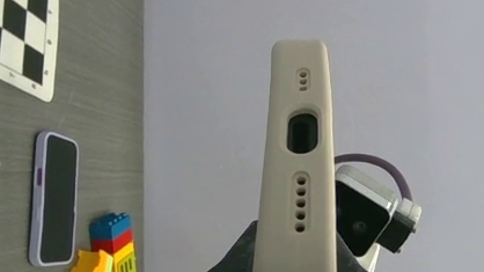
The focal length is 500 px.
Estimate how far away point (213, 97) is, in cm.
89.9
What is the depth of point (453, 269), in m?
0.869
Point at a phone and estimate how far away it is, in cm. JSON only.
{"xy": [57, 149], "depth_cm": 58.4}
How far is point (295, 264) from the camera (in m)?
0.086
